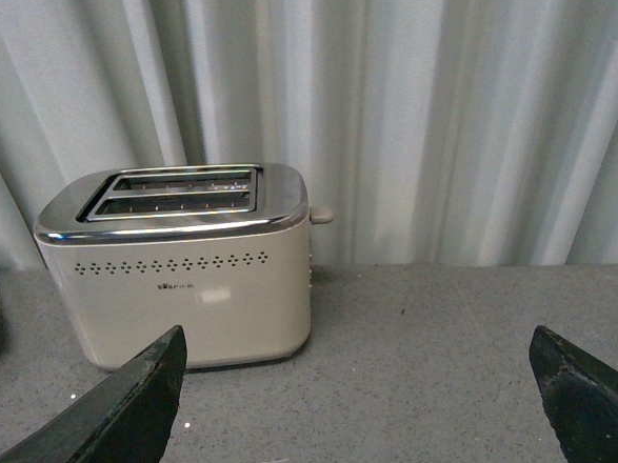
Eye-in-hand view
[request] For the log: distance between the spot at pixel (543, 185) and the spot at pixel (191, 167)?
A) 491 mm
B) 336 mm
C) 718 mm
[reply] A
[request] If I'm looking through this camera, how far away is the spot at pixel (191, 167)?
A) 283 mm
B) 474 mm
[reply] B
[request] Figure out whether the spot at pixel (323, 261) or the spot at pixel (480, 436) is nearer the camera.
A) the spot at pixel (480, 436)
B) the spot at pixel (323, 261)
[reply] A
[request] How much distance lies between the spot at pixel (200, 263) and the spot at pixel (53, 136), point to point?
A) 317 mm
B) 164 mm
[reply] A
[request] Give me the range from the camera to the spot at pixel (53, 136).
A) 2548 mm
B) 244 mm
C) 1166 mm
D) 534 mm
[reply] D
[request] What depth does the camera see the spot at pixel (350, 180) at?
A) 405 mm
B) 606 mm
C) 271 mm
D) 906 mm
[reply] B
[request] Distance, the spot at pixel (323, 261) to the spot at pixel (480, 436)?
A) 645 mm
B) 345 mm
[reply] B
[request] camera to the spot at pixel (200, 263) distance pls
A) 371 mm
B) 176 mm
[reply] A
